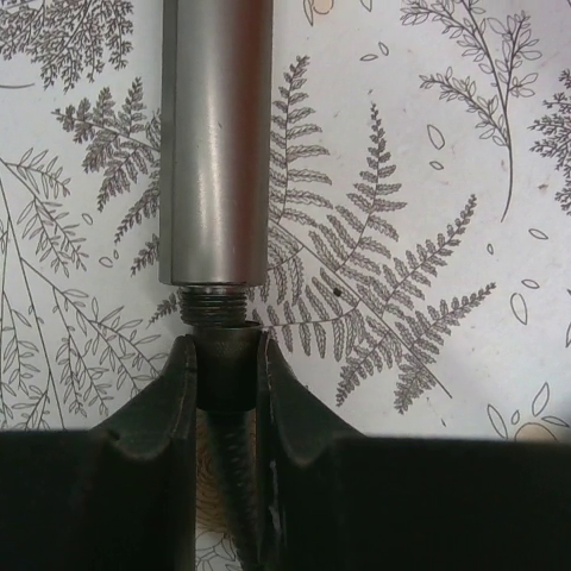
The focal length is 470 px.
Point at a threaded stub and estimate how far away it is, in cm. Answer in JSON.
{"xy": [207, 306], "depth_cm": 13.3}
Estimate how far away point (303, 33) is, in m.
0.155
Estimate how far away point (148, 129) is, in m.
0.162
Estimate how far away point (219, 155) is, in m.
0.128
